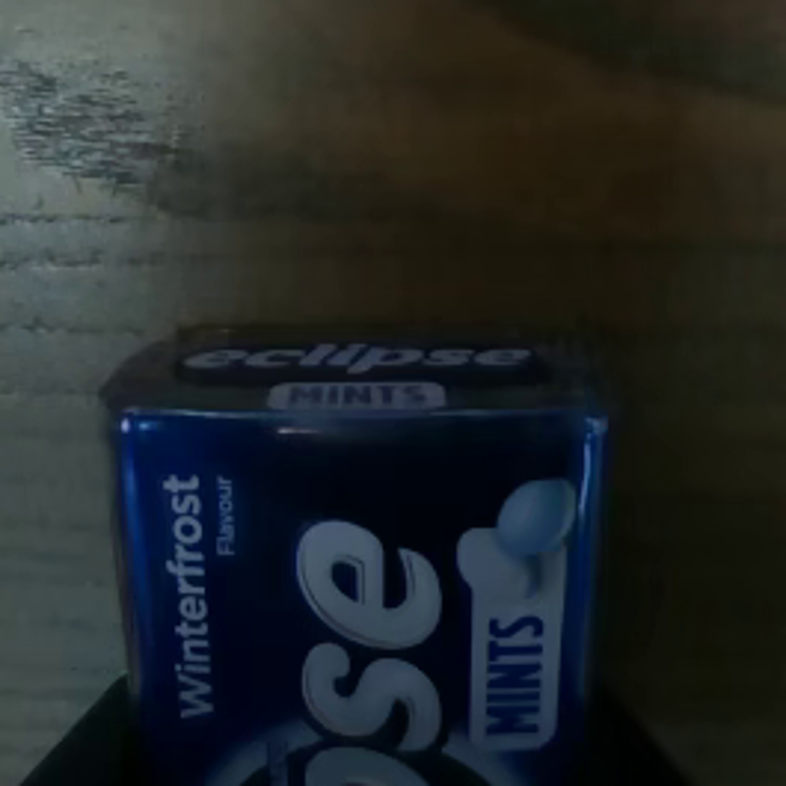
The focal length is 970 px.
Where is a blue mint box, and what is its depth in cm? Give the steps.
Position in the image: (366, 473)
Endpoints: (126, 618), (591, 618)
Size in pixels = 591 - 126 = 465 px
Physical size ≈ 3.6 cm
Distance from the camera = focal length × physical size / size in pixels = 970 × 3.6 / 465 = 7.5 cm
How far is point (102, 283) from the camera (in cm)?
9.2
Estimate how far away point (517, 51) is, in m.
0.086
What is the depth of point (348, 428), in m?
0.070
